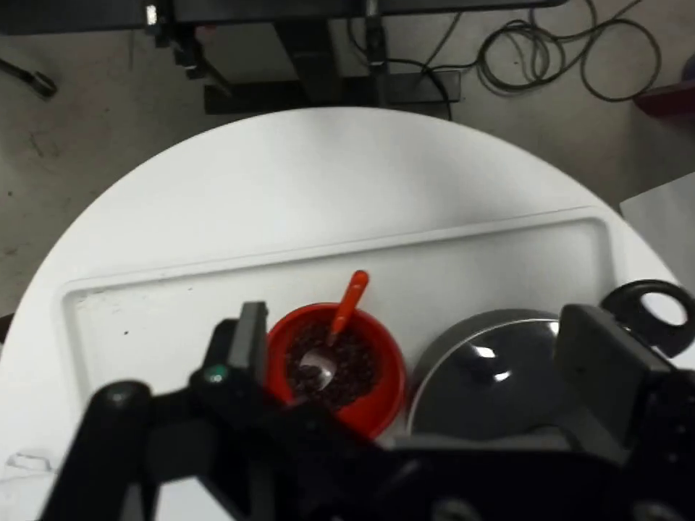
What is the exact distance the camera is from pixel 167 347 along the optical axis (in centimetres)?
63.9

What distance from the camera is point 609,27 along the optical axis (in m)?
1.368

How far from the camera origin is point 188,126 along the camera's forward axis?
1418 mm

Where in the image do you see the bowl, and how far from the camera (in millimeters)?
(378, 404), 590 millimeters

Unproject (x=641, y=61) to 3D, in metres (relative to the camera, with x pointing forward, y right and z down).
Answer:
(1.374, 0.724, -0.493)

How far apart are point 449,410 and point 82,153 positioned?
51.37 inches

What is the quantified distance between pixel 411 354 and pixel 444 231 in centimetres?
15.0

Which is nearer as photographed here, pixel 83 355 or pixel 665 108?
pixel 83 355

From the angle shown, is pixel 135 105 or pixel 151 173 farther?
pixel 135 105

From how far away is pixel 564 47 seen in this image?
137.9 cm

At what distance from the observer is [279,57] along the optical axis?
1371 mm

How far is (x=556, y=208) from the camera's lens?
62.4 cm

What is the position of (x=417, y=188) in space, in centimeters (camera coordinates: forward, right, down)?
(62.8, 8.1, -8.4)

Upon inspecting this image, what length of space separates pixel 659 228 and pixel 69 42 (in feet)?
5.340

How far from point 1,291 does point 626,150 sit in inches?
69.42

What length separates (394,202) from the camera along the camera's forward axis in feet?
2.065

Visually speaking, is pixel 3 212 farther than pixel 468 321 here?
Yes

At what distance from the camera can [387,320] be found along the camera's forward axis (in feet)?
2.086
